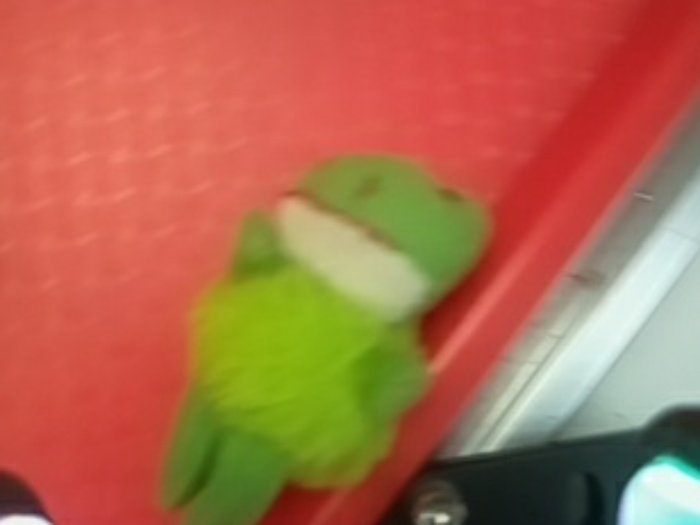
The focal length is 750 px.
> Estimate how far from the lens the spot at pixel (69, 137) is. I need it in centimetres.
Estimated at 15.5 cm.
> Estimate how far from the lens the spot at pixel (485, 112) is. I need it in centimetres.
Estimated at 16.3 cm.
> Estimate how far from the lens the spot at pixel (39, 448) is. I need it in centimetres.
Estimated at 15.2 cm.
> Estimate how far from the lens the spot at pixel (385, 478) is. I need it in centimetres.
Estimated at 14.1 cm.
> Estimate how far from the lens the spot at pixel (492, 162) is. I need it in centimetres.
Estimated at 16.3 cm.
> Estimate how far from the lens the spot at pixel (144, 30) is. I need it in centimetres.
Estimated at 15.8 cm.
